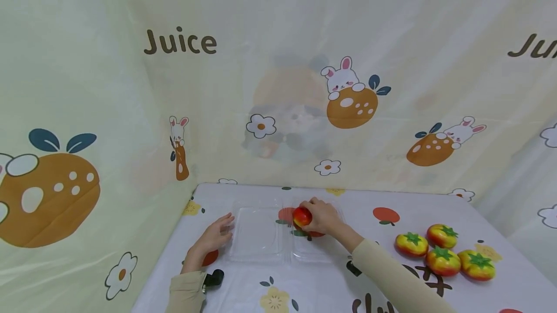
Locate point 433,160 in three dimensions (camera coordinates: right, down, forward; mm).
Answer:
(551, 16, 717)

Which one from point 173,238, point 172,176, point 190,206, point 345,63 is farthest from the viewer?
point 190,206

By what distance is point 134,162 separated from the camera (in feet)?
1.33

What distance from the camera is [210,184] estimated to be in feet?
2.74

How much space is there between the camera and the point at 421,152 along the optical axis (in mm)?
705

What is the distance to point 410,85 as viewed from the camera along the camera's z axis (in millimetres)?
539

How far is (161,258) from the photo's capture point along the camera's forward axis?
56.6 cm

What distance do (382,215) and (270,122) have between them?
51.1 centimetres

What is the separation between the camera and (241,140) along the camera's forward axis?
678 mm

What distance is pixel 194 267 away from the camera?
47.6cm

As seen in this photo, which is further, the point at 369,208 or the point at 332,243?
the point at 369,208

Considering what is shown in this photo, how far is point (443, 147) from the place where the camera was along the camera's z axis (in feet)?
2.23

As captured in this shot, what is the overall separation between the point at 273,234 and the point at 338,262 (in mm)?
192

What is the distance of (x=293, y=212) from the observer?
2.164 feet

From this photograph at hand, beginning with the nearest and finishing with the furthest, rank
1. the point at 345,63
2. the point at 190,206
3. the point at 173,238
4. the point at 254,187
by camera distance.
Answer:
the point at 345,63 → the point at 173,238 → the point at 190,206 → the point at 254,187

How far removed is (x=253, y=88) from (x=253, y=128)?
0.13m

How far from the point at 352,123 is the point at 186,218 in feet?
2.00

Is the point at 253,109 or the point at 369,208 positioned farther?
the point at 369,208

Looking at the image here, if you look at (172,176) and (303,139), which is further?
(303,139)

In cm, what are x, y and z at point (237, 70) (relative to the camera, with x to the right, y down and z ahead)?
(-7.9, -23.8, 52.8)

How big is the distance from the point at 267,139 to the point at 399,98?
0.38 m

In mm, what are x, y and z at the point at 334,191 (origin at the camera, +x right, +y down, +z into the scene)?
(249, 150, 824)

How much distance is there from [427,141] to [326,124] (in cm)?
34.7
